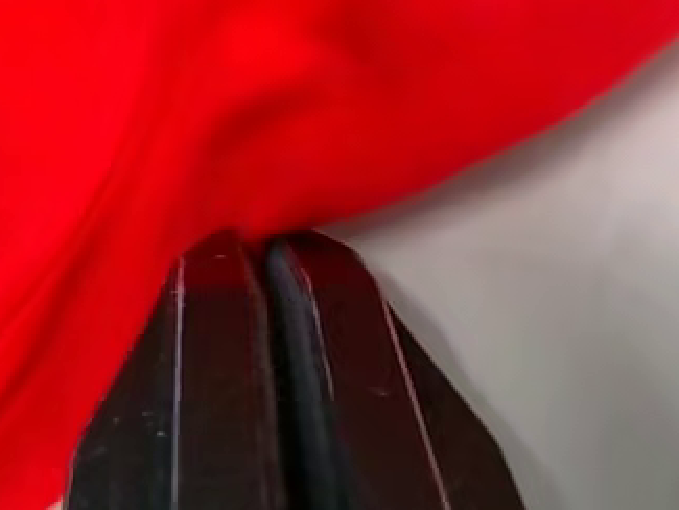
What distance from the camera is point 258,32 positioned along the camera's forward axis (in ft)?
0.30

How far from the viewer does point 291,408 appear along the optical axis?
2.69 inches

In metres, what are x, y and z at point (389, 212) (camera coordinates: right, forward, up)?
(0.005, 0.095, 0.005)

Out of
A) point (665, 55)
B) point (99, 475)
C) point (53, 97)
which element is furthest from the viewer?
point (53, 97)

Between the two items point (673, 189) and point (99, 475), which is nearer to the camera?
point (99, 475)

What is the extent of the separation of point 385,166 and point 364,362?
26 mm

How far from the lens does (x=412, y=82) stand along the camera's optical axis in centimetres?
8.7

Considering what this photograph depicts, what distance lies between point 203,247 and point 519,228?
33mm

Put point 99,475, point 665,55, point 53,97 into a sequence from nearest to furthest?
point 99,475 < point 665,55 < point 53,97

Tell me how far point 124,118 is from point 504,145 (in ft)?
0.14

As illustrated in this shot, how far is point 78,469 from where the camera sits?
0.200 feet

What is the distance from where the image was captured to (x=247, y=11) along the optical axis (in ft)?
0.30

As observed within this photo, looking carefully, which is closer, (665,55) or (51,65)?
(665,55)

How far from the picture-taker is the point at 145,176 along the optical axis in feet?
0.32

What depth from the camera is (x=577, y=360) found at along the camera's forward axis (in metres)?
0.09

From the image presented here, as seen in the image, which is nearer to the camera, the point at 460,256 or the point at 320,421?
the point at 320,421

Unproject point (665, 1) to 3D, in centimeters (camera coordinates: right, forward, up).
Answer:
(3.0, 8.0, 2.4)

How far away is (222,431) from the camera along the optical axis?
0.06 m

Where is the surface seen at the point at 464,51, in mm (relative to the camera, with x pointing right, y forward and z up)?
(13, 85, 21)

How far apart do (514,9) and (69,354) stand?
68 millimetres

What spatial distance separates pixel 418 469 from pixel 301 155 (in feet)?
0.13

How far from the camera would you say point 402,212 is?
0.309 feet
